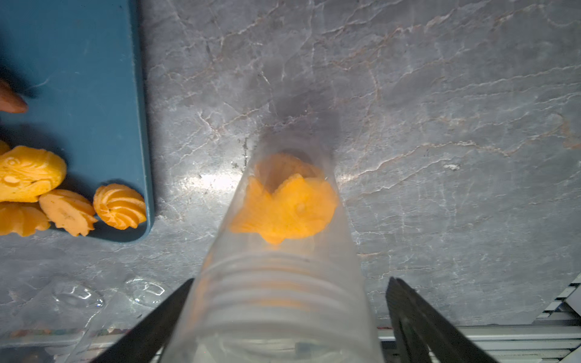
**Question:** How far must you still advance to be level with the blue tray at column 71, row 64, in millimeters? Roughly is fine. Digits only.
**Answer:** 80

**Question:** Must the jaws be moved left so they line up with the blue tray? Answer yes or no.
**Answer:** Yes

